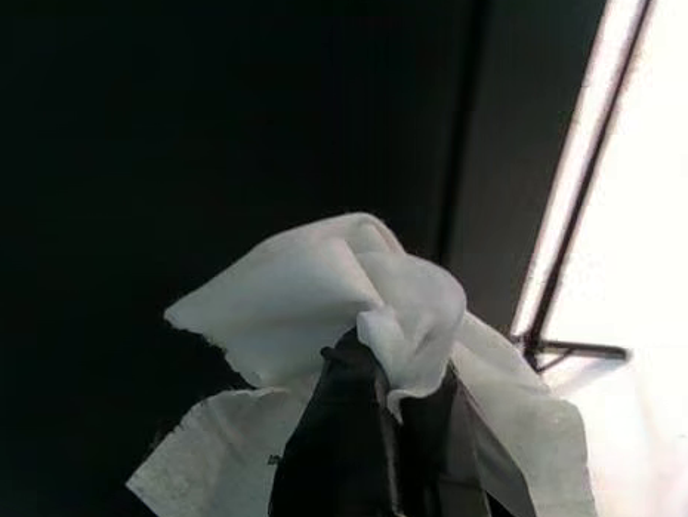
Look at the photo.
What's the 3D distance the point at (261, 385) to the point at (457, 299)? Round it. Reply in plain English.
roughly 4 centimeters
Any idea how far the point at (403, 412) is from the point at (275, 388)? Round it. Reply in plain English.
About 4 centimeters apart.
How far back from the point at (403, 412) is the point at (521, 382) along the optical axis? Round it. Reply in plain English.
The point at (521, 382) is 3 centimeters farther back.
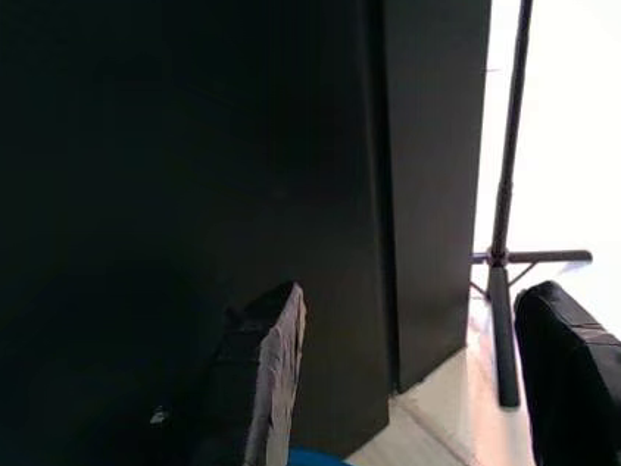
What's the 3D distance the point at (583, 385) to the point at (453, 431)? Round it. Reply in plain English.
roughly 84 centimeters
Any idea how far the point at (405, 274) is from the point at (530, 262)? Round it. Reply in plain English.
About 37 centimeters apart.
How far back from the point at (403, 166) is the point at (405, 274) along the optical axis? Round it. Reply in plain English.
The point at (405, 274) is 12 centimeters farther back.
